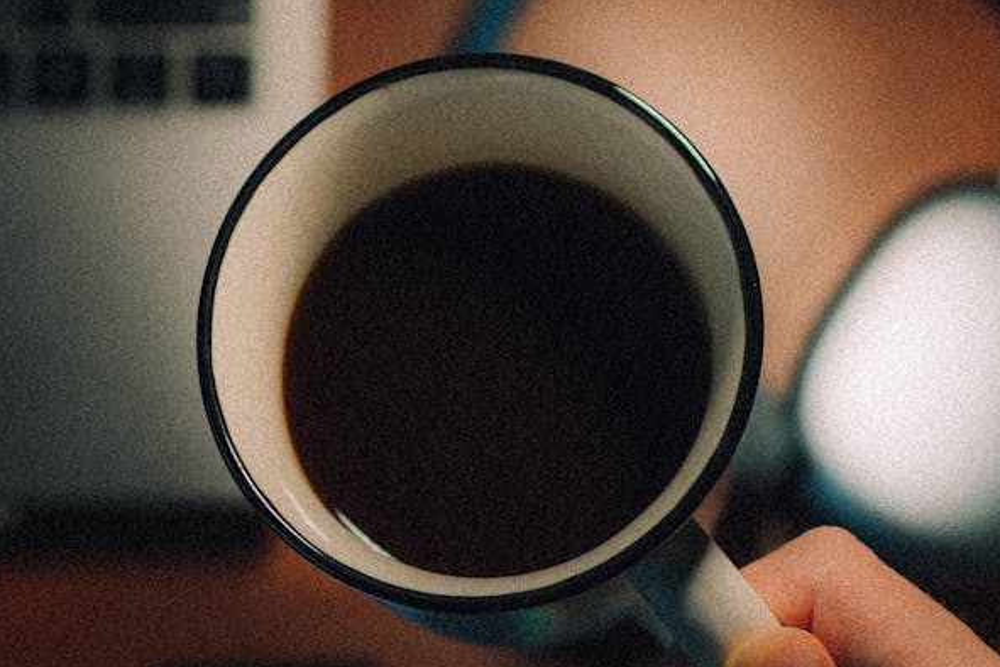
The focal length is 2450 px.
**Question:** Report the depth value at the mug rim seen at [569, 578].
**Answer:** 38.4 cm

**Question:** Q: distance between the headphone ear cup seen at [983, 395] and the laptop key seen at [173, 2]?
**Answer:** 19.4 cm

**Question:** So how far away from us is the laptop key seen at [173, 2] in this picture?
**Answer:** 53.5 cm

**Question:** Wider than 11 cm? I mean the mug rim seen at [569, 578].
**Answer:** No

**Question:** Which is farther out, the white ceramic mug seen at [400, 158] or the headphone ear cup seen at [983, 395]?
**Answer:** The headphone ear cup

